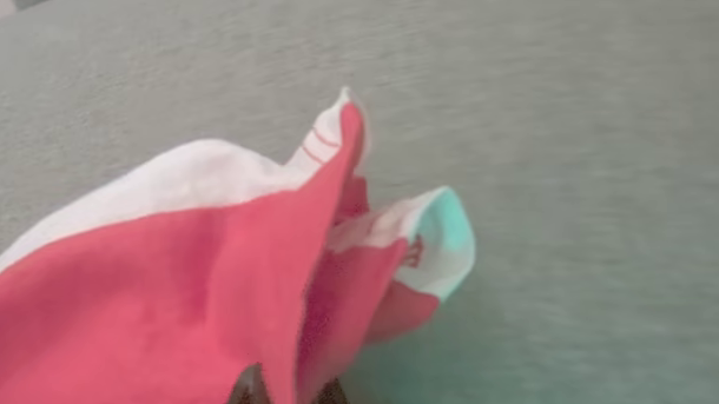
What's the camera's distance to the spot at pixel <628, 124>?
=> Around 0.156 metres.
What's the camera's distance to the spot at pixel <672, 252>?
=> Around 0.136 metres.
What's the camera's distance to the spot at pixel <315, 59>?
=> Around 0.197 metres.
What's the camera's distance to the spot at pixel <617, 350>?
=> Around 0.127 metres.
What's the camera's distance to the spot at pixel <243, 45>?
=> Around 0.212 metres.
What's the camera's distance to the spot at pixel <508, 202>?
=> Around 0.151 metres.
